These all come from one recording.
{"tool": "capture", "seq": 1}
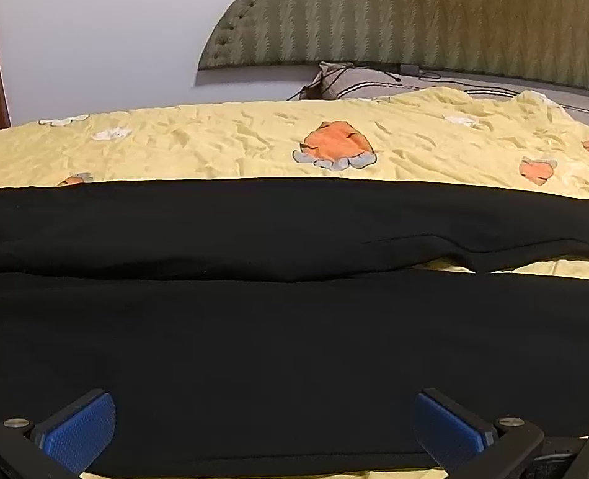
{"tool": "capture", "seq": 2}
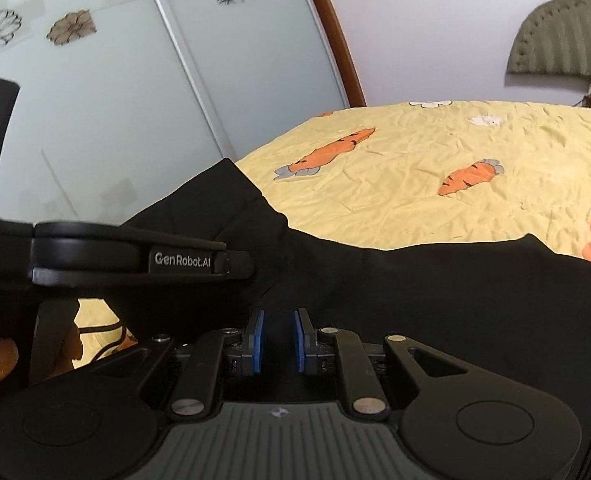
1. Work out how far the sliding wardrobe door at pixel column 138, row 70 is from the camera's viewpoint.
About 0.660 metres
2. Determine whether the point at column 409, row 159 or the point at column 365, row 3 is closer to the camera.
The point at column 409, row 159
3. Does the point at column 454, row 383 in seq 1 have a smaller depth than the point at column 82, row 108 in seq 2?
Yep
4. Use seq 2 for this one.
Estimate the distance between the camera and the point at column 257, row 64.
About 0.974 metres
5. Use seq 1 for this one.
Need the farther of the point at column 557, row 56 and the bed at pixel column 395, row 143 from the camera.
The point at column 557, row 56
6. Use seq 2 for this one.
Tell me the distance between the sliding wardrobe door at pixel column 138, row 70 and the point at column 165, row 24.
About 0.181 metres
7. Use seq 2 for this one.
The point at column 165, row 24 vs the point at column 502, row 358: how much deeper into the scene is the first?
About 0.562 metres
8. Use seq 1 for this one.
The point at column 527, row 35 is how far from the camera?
About 1.330 metres
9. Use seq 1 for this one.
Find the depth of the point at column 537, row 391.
About 0.211 metres
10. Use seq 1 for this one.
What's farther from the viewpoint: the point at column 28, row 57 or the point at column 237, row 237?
The point at column 28, row 57
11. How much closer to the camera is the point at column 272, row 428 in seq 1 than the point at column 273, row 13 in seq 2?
0.807 metres
